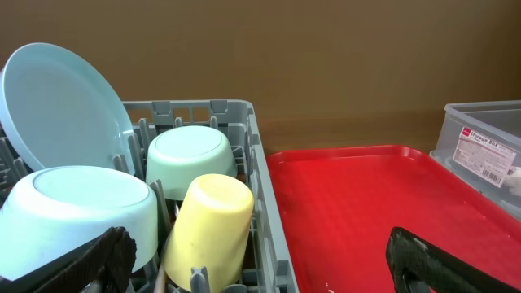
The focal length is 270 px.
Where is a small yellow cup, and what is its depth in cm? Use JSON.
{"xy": [208, 237], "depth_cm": 20.8}
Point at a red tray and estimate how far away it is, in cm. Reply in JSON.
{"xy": [353, 191], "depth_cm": 39.3}
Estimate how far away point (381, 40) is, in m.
0.599
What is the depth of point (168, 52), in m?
0.540
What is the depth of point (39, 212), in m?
0.177
